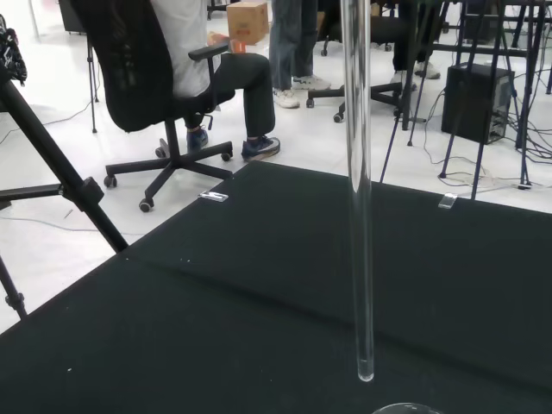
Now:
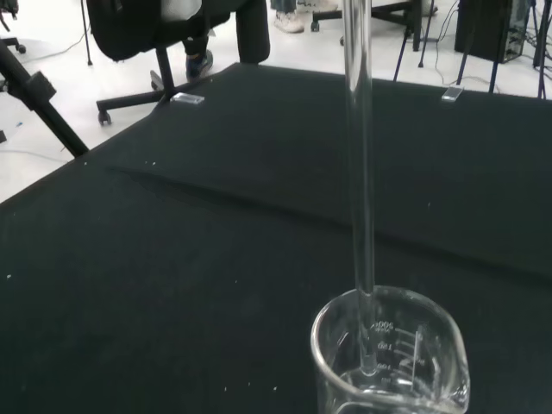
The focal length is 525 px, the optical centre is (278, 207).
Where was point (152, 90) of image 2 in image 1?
[158, 157]
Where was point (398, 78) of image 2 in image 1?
[390, 157]
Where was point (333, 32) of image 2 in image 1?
[327, 108]
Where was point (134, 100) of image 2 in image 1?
[142, 166]
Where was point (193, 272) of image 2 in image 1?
[232, 369]
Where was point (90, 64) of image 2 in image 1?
[94, 131]
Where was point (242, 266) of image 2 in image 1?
[275, 366]
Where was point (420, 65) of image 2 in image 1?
[409, 144]
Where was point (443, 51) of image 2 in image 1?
[431, 131]
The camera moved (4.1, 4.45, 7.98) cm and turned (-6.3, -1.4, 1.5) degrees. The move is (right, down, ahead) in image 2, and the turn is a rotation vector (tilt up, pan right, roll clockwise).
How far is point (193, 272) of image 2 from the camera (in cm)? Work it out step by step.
Match in image 1: (232, 369)
Lens distortion: small
Corrected for the turn = (232, 369) rotated by (6.3, 1.4, -1.5) degrees = (249, 308)
Parallax in x = 249 - 193 = 56 px
Pixels from centre = 249 - 278 = -29 px
Depth = (focal length * move right - pixels from centre * move ahead) / parallax = (525 * 4.1 - (-29) * 7.98) / 56 = (2152.5 - (-231.42)) / 56 = 2383.92 / 56 = 42.6 cm
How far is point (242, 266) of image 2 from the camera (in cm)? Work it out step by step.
Match in image 1: (275, 366)
Lens distortion: small
Corrected for the turn = (275, 366) rotated by (6.3, 1.4, -1.5) degrees = (291, 305)
Parallax in x = 291 - 242 = 49 px
Pixels from centre = 291 - 278 = 13 px
Depth = (focal length * move right - pixels from centre * move ahead) / parallax = (525 * 4.1 - 13 * 7.98) / 49 = (2152.5 - 103.74) / 49 = 2048.76 / 49 = 41.8 cm
